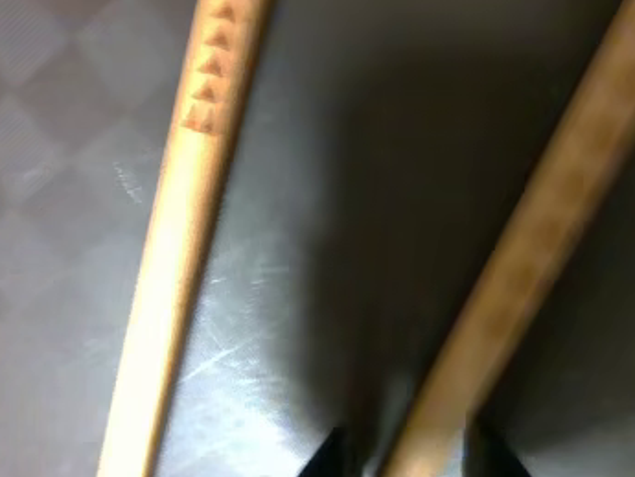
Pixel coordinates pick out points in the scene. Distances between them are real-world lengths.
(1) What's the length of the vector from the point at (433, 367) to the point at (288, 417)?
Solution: 2.6cm
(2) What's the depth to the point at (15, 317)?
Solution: 10.6cm
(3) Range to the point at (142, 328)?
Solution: 9.9cm
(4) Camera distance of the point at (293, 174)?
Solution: 9.0cm
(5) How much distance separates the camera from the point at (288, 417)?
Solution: 10.0cm
